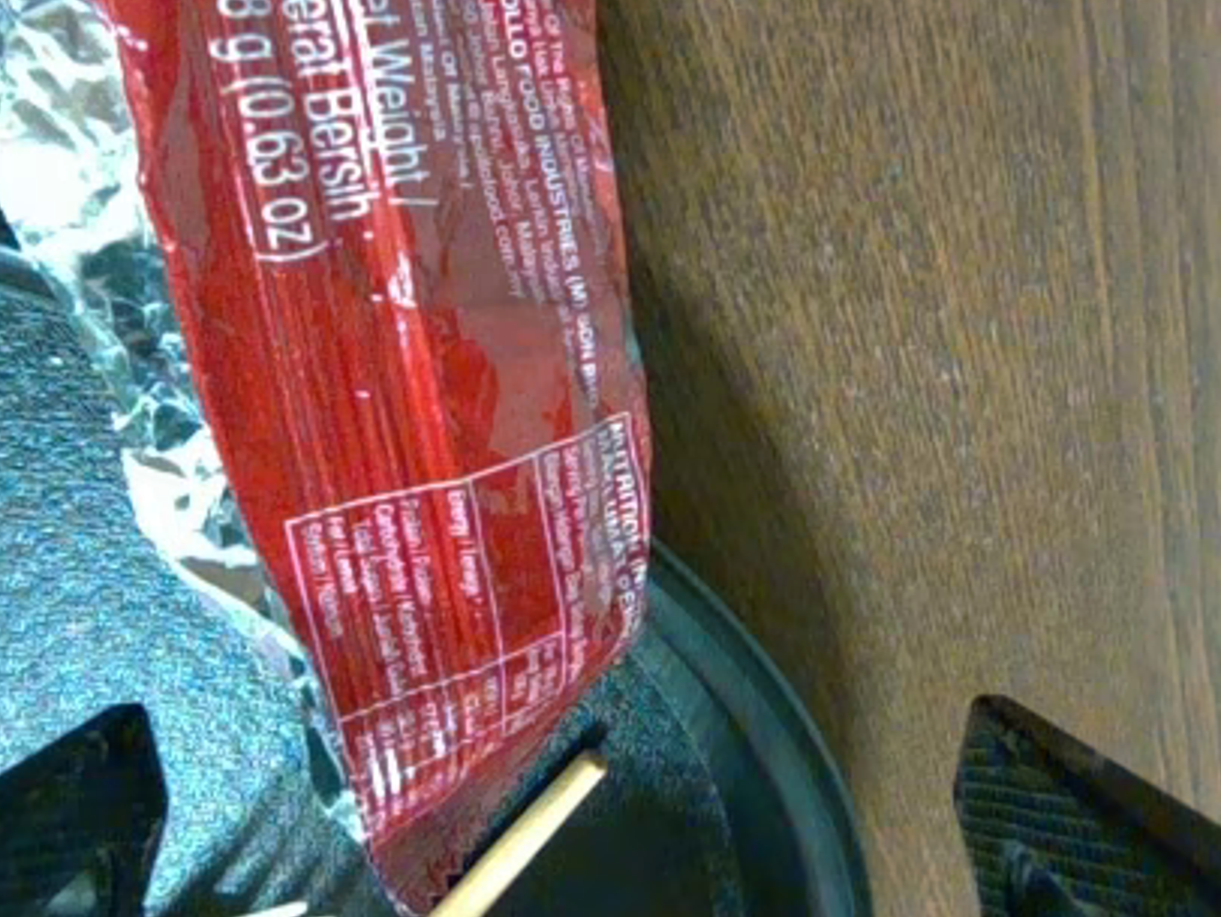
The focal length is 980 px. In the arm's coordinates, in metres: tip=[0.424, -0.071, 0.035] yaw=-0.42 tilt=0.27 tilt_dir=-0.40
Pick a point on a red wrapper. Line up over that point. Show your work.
Red wrapper: at (347, 1)
Where the gripper would land: (546, 717)
Gap right in the picture ≈ -0.012 m
Gap up in the picture ≈ 0.067 m
Picture right, in the arm's axes = (cos(yaw), sin(yaw)) = (cos(-0.42), sin(-0.42)) = (0.913, -0.408)
Picture up, in the arm's axes = (-sin(yaw), cos(yaw)) = (0.408, 0.913)
Move = gap right × picture right + gap up × picture up = -0.012 × (0.913, -0.408) + 0.067 × (0.408, 0.913) = (0.016, 0.066) m
New position = tip + move = (0.424, -0.071) + (0.016, 0.066) = (0.440, -0.005) m
Length of the move = √(0.016² + 0.066²) = 0.068 m
Lined up before the move (within 0.02 m)? 0.068 ≥ 0.02, so no
